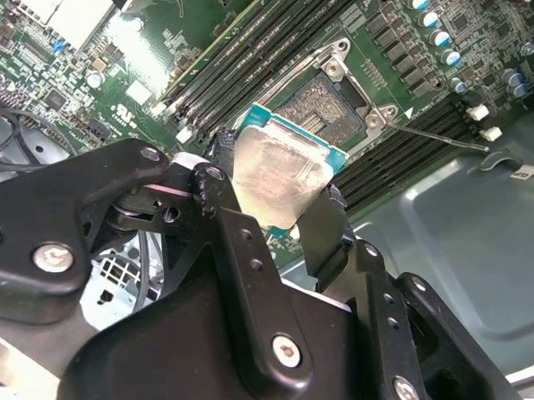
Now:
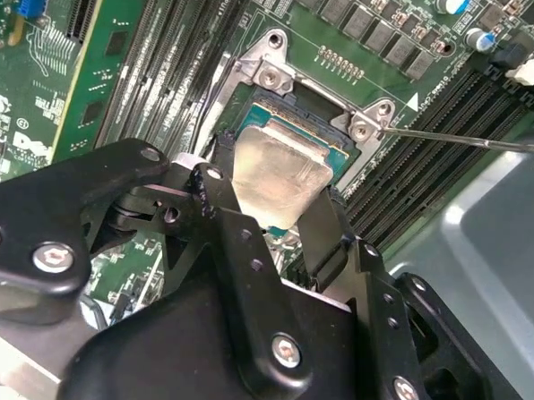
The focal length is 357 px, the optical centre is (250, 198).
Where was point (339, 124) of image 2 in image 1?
[360, 113]
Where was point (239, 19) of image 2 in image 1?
[326, 25]
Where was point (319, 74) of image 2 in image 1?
[360, 76]
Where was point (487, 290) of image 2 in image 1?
[422, 239]
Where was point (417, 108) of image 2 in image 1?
[409, 117]
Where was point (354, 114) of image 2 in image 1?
[373, 108]
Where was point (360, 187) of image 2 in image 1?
[358, 160]
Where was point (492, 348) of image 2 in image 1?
[417, 269]
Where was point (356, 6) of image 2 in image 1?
[397, 41]
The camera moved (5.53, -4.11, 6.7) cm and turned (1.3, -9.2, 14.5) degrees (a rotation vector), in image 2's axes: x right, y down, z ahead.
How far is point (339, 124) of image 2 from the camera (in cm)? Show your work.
Match in image 1: (360, 113)
Lens distortion: small
With the camera's turn undone = (360, 113) rotated by (-1.3, 9.2, -14.5) degrees = (399, 83)
Shift in x = 399 - 339 = 60 px
Pixels from centre = 399 - 250 = 149 px
Depth = (focal length * move right - pixels from centre * move ahead) / shift = (357 * 5.53 - 149 * 6.7) / 60 = (1974.21 - 998.3) / 60 = 975.91 / 60 = 16.3 cm
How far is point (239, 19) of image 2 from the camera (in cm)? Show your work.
Match in image 1: (326, 25)
Lens distortion: small
With the camera's turn undone = (326, 25) rotated by (-1.3, 9.2, -14.5) degrees = (340, 7)
Shift in x = 340 - 239 = 101 px
Pixels from centre = 340 - 250 = 90 px
Depth = (focal length * move right - pixels from centre * move ahead) / shift = (357 * 5.53 - 90 * 6.7) / 101 = (1974.21 - 603) / 101 = 1371.21 / 101 = 13.6 cm
